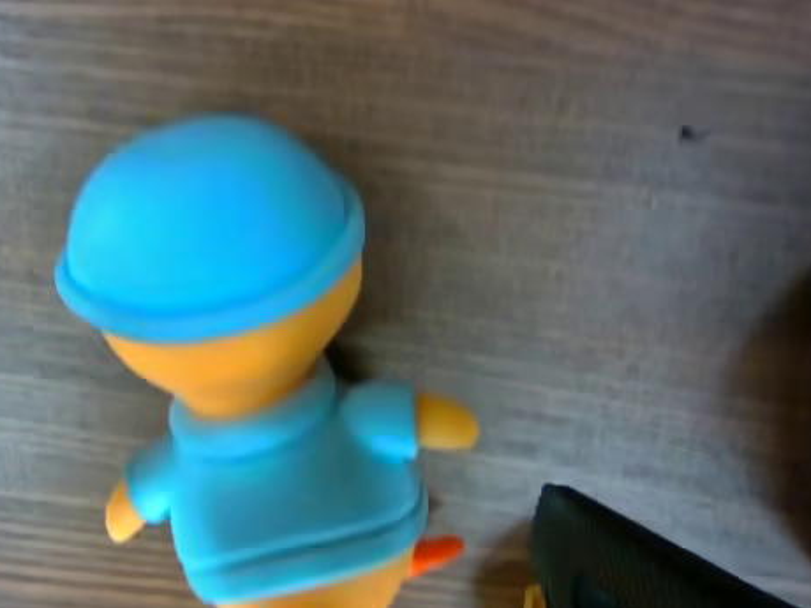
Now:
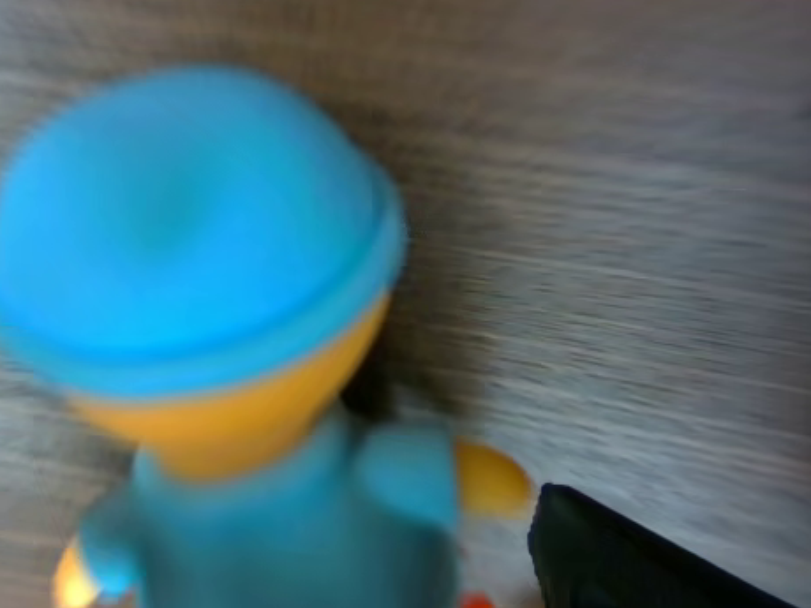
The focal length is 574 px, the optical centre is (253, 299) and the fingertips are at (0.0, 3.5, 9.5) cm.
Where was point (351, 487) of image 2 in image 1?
[336, 429]
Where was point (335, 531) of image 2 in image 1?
[324, 462]
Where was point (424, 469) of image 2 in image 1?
[391, 413]
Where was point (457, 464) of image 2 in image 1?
[418, 409]
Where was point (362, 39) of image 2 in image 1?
[337, 89]
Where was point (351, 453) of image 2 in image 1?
[336, 404]
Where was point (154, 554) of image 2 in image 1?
[185, 487]
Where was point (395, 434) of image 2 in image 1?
[370, 389]
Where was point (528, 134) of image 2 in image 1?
[469, 158]
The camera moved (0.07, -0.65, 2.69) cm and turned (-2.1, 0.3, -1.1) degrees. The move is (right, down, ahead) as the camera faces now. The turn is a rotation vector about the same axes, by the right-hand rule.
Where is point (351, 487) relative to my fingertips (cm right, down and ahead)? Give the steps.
In image 1: (336, 429)
Lens distortion: small
Corrected for the turn = (336, 429) rotated by (2.1, -0.3, 1.1) degrees = (330, 408)
Shift in y = 408 - 487 = -79 px
Pixels from centre = 408 - 299 = 109 px
Depth = (focal length * move down - pixels from centre * move ahead) / shift = (574 * (-0.65) - 109 * 2.69) / (-79) = (-373.1 - 293.21) / (-79) = -666.31 / (-79) = 8.4 cm
Right of the camera = (x - centre x) * depth / focal length = (351 - 253) * 8.4 / 574 = 1.4 cm
Down from the camera = (y - centre y) * depth / focal length = (487 - 299) * 8.4 / 574 = 2.8 cm
Offset = (right, down, depth) - fingertips = (1.4, 2.8, 8.4) - (0.0, 3.5, 9.5) = (1.4, -0.7, -1.1) cm
Between the fingers? maybe
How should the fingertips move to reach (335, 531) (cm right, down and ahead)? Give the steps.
In image 1: (324, 462)
Lens distortion: small
Corrected for the turn = (324, 462) rotated by (2.1, -0.3, 1.1) degrees = (317, 441)
Shift in y = 441 - 531 = -90 px
Pixels from centre = 441 - 299 = 142 px
Depth = (focal length * move down - pixels from centre * move ahead) / shift = (574 * (-0.65) - 142 * 2.69) / (-90) = (-373.1 - 381.98) / (-90) = -755.08 / (-90) = 8.4 cm
Right of the camera = (x - centre x) * depth / focal length = (335 - 253) * 8.4 / 574 = 1.2 cm
Down from the camera = (y - centre y) * depth / focal length = (531 - 299) * 8.4 / 574 = 3.4 cm
Offset = (right, down, depth) - fingertips = (1.2, 3.4, 8.4) - (0.0, 3.5, 9.5) = (1.2, -0.1, -1.1) cm
Between the fingers? yes
